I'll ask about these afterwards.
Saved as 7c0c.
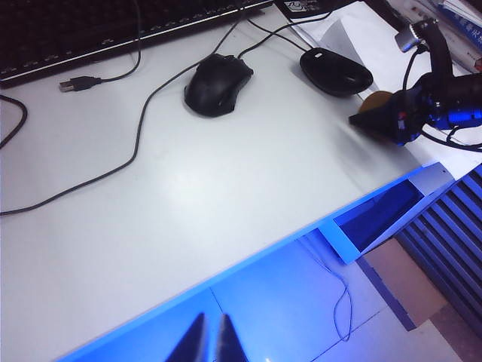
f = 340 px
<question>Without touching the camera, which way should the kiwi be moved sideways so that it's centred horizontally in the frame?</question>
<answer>left</answer>
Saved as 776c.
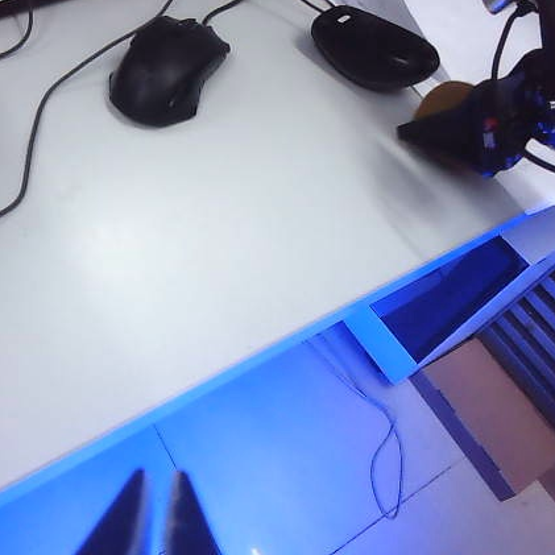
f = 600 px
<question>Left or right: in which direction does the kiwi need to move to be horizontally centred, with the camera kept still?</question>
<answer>left</answer>
